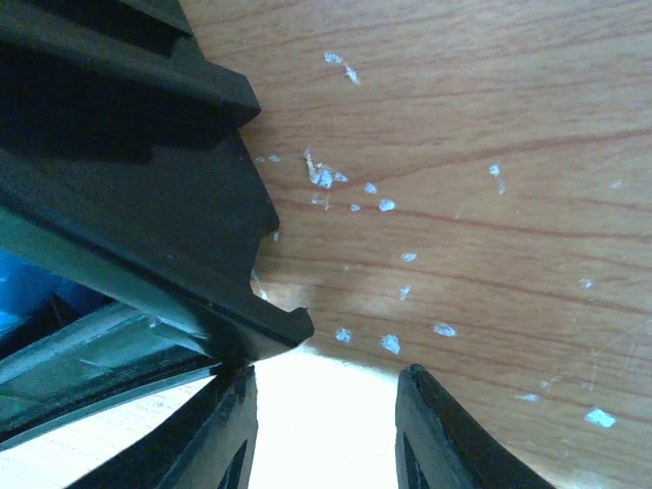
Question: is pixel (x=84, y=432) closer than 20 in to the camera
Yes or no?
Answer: yes

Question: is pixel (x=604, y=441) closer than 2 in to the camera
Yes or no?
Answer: no

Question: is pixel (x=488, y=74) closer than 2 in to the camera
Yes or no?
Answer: no

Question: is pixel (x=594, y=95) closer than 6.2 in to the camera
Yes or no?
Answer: yes

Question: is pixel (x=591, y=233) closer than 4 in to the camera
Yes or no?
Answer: yes

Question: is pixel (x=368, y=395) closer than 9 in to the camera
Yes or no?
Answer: yes

